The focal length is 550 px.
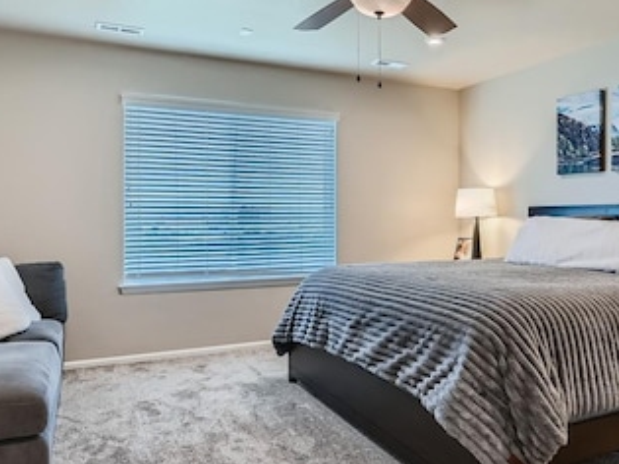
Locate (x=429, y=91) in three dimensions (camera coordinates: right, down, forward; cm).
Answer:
(123, -143, 548)

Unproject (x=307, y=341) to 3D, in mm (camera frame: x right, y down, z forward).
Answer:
(1, 644, 3312)

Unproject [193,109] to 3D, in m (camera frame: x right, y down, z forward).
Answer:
(-0.93, -1.02, 4.58)

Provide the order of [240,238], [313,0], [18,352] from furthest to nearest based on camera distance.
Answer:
[240,238], [313,0], [18,352]

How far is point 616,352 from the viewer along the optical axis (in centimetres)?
220

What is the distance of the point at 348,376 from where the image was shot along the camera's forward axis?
2.95m

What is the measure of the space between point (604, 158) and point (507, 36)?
3.93ft

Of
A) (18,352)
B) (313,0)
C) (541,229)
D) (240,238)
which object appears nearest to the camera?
(18,352)

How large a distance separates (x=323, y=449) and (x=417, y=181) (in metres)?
3.34

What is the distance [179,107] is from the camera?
4534mm

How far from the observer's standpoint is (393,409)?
2515 mm

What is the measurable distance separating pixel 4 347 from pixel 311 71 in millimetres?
3281

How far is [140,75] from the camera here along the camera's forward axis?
4.42m

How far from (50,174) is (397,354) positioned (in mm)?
3048

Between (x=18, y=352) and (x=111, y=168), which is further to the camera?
(x=111, y=168)

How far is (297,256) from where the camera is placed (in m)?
5.05

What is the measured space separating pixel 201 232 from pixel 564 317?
126 inches

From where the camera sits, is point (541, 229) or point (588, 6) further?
point (541, 229)

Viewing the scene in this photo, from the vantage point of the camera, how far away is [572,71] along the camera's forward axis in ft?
14.1

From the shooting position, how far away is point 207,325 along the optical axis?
466cm

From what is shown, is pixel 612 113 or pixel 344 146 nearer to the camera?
pixel 612 113

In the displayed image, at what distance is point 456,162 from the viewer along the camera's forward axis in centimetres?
563

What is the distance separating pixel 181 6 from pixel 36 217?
1874 mm
